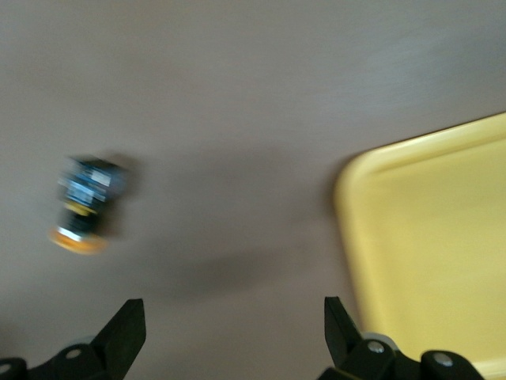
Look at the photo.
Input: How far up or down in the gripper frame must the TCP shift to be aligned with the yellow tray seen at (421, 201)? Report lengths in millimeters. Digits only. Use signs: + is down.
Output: -39
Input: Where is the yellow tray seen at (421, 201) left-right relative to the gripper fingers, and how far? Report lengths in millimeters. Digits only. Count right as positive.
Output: 154
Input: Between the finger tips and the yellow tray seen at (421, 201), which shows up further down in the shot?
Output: the finger tips
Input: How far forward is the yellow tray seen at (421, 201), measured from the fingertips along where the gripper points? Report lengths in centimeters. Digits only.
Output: 10.1
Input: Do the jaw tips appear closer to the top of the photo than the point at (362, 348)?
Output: yes
